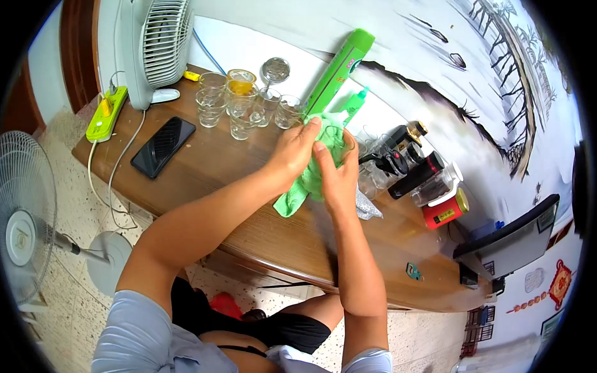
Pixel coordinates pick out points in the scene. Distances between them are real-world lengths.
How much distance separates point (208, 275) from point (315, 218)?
2.765 ft

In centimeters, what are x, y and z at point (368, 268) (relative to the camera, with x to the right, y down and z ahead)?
(12.9, 14.9, 32.0)

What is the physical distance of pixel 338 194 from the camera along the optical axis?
31.7 centimetres

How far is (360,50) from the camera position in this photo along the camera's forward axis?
0.382 metres

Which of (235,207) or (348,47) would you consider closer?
(235,207)

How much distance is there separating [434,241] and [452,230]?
253 millimetres

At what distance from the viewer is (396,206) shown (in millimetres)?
624

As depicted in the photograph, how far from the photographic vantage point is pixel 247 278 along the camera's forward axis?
93.4 centimetres

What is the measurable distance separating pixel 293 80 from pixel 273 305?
156.1 centimetres

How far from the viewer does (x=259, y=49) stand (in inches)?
52.53

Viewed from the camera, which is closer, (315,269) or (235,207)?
(235,207)

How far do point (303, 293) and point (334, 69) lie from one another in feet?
3.965

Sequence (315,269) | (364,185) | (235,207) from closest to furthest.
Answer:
(235,207)
(315,269)
(364,185)

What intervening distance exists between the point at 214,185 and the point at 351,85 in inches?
18.97

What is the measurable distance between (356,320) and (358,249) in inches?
5.98

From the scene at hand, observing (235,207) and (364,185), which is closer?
(235,207)

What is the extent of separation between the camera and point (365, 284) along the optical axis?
12.36 inches

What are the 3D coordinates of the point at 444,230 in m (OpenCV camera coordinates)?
(0.702, 0.203, 0.720)

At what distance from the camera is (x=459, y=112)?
1.450ft

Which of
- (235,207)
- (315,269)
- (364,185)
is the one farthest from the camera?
(364,185)

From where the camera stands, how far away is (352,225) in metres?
0.325

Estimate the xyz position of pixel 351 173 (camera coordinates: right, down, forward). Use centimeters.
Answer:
(9.1, -2.3, 32.4)

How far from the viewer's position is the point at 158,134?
43.8cm
